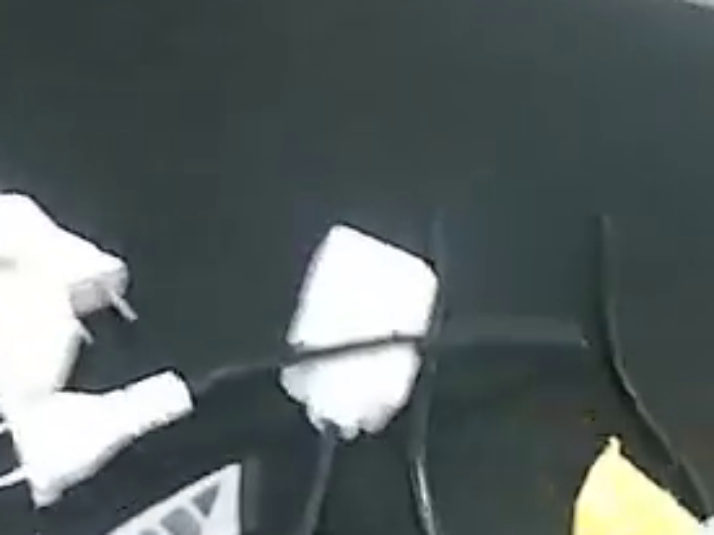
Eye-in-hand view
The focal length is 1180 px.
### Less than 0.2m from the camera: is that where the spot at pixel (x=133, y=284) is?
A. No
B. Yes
A. No

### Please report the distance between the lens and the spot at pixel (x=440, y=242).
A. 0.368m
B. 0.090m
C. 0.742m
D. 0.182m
A. 0.368m

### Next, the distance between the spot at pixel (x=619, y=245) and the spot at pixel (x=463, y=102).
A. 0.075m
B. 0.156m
A. 0.075m

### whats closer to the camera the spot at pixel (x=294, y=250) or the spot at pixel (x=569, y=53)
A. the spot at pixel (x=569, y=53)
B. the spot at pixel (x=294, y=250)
B. the spot at pixel (x=294, y=250)

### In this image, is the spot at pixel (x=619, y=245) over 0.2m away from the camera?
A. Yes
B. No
A. Yes

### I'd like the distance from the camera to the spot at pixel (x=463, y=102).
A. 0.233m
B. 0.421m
B. 0.421m

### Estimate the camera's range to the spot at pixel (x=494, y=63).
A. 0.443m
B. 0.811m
A. 0.443m

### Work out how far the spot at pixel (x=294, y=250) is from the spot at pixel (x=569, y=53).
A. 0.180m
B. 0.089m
A. 0.180m

